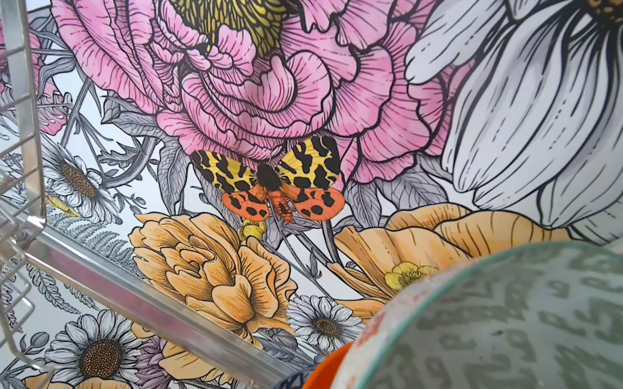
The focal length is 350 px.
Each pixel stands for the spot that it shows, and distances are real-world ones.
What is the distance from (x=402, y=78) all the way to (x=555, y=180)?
0.124 m

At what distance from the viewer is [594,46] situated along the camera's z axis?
0.184 metres

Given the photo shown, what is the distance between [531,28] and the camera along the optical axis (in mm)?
190

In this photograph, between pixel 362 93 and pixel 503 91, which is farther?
pixel 362 93

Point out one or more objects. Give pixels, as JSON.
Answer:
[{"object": "grey-green patterned bowl", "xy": [535, 383]}]

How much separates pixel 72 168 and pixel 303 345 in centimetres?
37.9

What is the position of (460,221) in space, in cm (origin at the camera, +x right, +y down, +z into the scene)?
(12.3, 2.2, 27.9)

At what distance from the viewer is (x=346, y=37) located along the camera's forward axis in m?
0.229

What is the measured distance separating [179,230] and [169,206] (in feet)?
0.128

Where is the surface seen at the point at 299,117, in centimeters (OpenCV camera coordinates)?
(-0.9, -5.5, 27.6)

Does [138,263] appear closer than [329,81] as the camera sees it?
No

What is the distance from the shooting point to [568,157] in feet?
0.721

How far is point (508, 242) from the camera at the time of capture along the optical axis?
274 millimetres

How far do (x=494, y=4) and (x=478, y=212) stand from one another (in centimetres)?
13.7

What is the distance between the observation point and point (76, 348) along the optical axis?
497 mm

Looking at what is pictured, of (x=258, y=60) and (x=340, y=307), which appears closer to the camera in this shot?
(x=258, y=60)

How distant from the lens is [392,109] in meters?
0.245

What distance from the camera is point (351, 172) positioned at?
290 mm
